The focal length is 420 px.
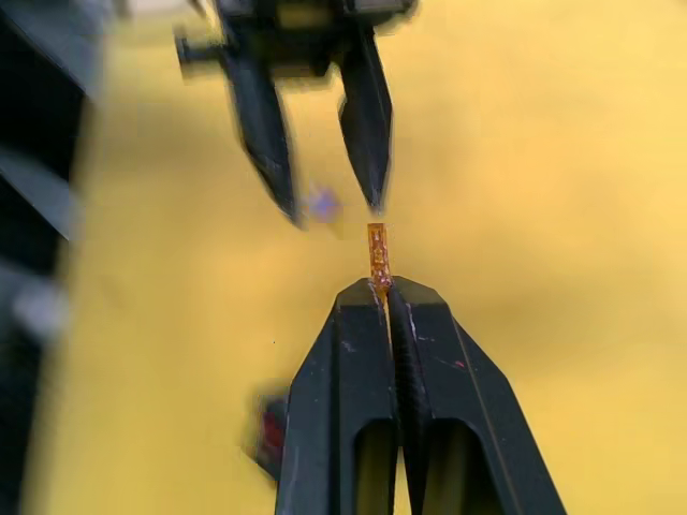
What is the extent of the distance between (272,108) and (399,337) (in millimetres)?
112

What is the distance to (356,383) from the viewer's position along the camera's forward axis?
62 millimetres

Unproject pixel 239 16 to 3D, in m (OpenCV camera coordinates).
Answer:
(-0.040, -0.090, 0.154)

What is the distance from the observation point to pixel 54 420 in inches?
9.31

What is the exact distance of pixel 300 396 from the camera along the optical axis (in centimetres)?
6.4

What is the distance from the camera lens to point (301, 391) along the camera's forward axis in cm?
6.4

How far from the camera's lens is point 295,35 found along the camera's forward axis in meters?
0.163

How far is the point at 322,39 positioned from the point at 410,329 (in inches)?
5.55

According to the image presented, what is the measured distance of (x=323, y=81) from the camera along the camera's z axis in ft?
0.627

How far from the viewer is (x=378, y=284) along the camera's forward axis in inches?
3.69

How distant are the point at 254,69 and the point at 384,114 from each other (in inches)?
2.10

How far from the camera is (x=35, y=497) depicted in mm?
218

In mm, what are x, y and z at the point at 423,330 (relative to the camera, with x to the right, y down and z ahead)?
(13, 13, 71)

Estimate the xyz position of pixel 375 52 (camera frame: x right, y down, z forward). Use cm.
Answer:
(1.2, -8.5, 17.2)

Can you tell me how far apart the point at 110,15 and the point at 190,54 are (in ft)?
1.181

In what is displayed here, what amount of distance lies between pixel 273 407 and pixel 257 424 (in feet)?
0.081

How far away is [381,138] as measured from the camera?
0.160m
